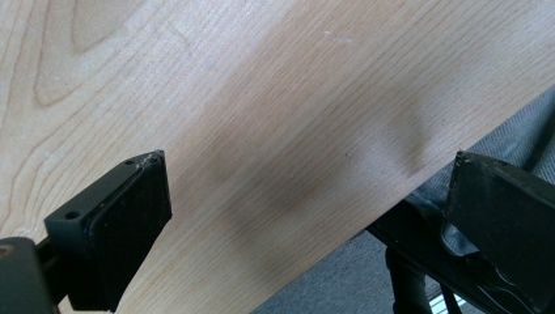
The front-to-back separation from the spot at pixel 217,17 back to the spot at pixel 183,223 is 35mm.
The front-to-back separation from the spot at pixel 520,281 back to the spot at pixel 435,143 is 39mm.
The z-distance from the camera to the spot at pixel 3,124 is 118mm.
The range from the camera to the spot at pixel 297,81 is 103mm.
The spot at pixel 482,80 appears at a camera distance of 98mm.
